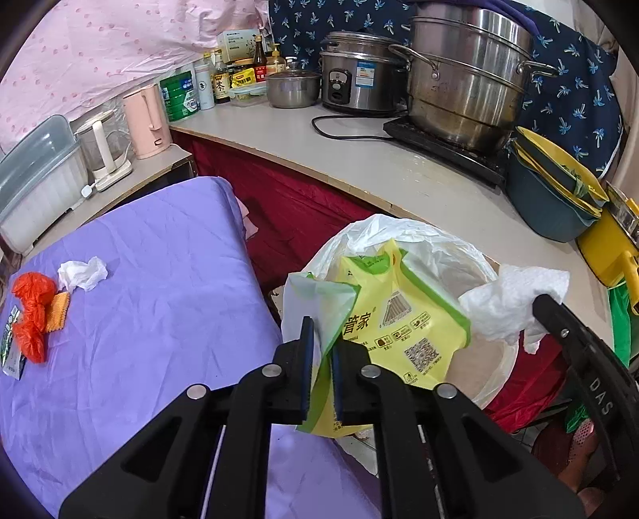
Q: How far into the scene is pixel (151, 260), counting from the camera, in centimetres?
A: roughly 30.3 cm
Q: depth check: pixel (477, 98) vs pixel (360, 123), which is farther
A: pixel (360, 123)
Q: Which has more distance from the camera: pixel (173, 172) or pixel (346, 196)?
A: pixel (173, 172)
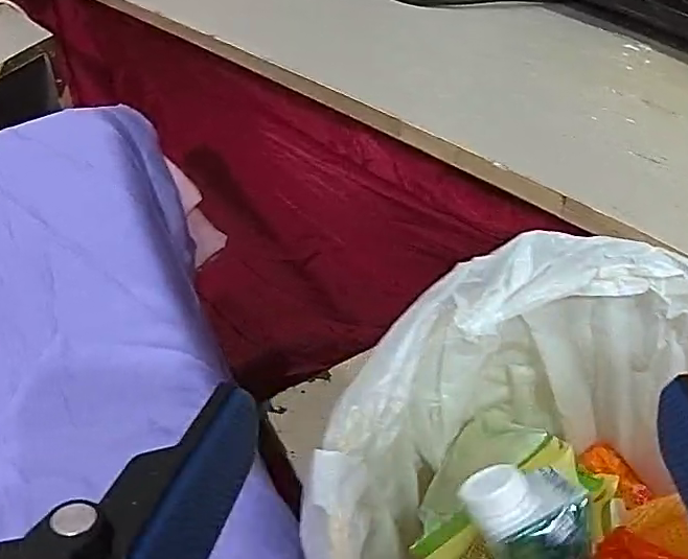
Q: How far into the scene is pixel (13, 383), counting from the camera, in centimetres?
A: roughly 31.9 cm
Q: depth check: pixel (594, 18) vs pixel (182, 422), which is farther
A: pixel (594, 18)
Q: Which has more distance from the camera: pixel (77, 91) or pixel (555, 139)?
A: pixel (77, 91)
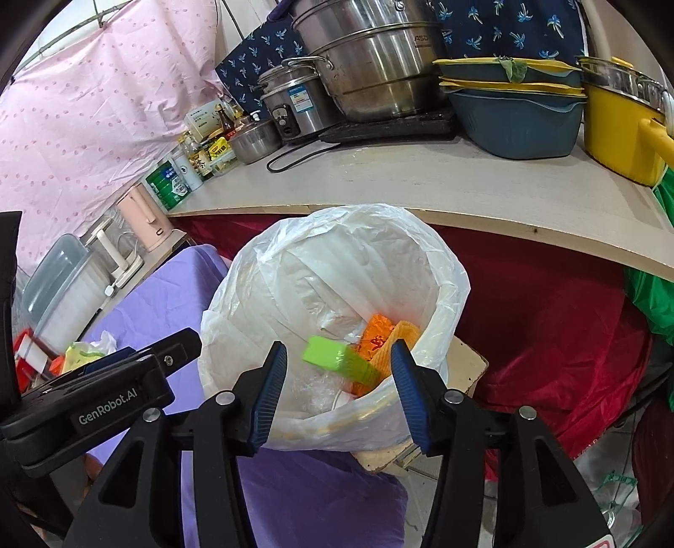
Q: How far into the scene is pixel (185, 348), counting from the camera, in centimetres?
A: roughly 12.6 cm
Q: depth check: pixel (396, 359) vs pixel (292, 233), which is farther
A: pixel (292, 233)
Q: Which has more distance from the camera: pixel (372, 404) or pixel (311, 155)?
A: pixel (311, 155)
